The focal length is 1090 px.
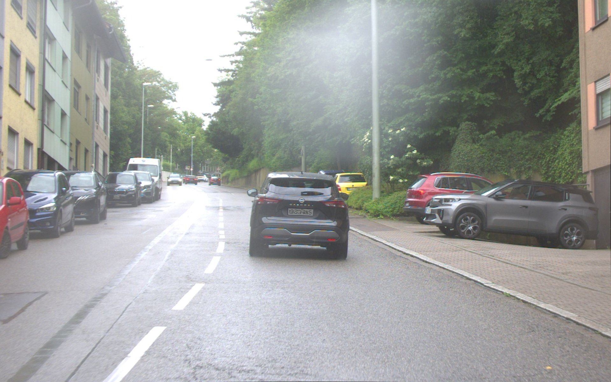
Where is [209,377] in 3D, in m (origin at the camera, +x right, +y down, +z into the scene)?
(-0.71, 1.44, 8.31)

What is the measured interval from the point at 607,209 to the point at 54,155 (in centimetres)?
2404

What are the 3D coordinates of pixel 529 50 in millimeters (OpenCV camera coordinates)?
(7742, -4660, 37436)

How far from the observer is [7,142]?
34.6m

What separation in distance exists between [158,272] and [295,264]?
304 cm

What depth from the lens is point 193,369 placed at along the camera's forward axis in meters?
8.64

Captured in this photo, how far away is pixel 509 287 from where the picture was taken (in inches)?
602

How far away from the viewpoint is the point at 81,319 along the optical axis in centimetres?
1115

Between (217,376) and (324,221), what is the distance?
431 inches

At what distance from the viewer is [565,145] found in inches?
1468

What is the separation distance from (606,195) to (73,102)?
27.0 metres

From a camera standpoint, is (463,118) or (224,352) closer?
(224,352)

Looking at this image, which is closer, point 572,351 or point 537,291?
point 572,351

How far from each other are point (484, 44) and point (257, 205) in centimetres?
2095

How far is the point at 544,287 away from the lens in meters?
15.2

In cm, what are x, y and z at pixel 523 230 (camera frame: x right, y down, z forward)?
(545, 107, 2694)

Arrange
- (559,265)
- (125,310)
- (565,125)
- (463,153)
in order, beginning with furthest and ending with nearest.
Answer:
(565,125)
(463,153)
(559,265)
(125,310)

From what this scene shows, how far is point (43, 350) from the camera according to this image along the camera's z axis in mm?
9360

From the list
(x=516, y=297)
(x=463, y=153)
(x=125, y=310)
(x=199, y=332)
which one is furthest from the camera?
(x=463, y=153)

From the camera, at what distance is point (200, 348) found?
953 centimetres

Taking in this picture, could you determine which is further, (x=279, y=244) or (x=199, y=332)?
(x=279, y=244)

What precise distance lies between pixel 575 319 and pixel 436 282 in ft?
13.9

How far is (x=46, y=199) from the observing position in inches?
1011
